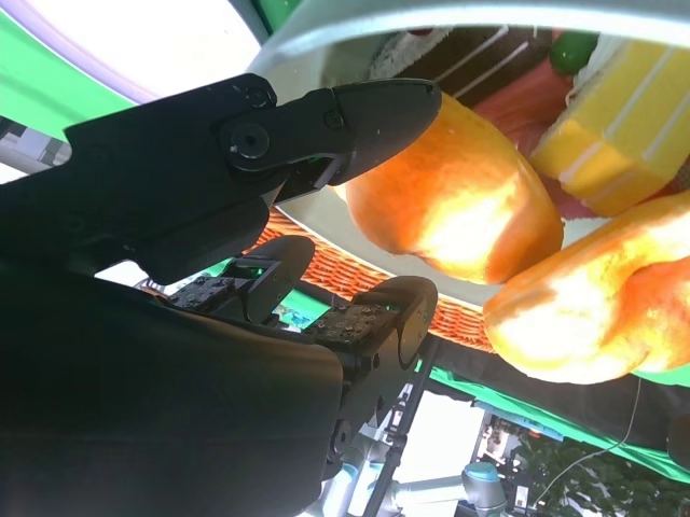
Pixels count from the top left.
From where the picture was taken, the oblong bread at (453, 206) is about 119 millimeters away.
Between the spot at pixel (596, 464) and the spot at pixel (22, 414), the one closer to the camera is the spot at pixel (22, 414).
The distance between the lens and the spot at pixel (375, 497) is 827 millimeters.
Of the spot at pixel (90, 21) and the spot at pixel (253, 217), the shallower in depth is the spot at pixel (253, 217).
In this image, the depth of the spot at pixel (565, 368) is roughly 126 millimeters.
Between the spot at pixel (375, 497) and the spot at pixel (253, 217), the distance is 893 millimeters.
Seen from the camera, the spot at pixel (437, 162) lies at a depth of 117 millimeters.
